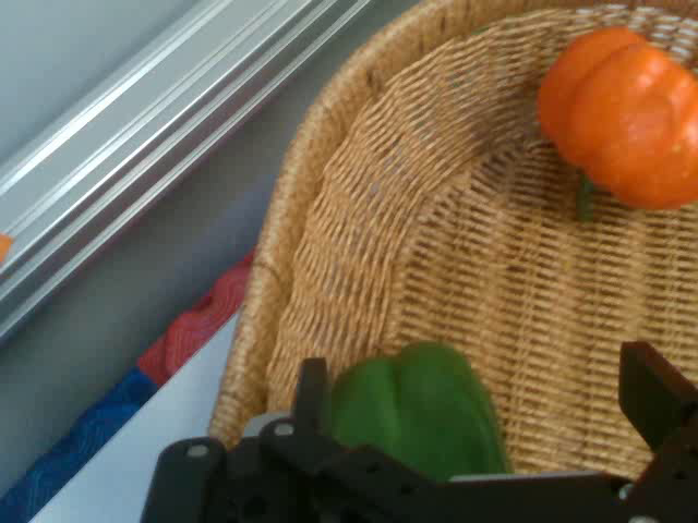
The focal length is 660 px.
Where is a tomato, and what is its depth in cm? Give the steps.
Pixel: (627, 114)
Edge pixels: (617, 27), (617, 197)
Size in the image = 197 − 27 = 170 px
True size ≈ 6.8 cm
Distance from the camera = focal length × true size ÷ size in the image = 660 × 6.8 ÷ 170 = 26.4 cm
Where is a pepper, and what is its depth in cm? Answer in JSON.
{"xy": [426, 409], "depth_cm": 22.0}
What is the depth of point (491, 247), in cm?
30.2
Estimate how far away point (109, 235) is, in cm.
46.1
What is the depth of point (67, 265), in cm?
44.8
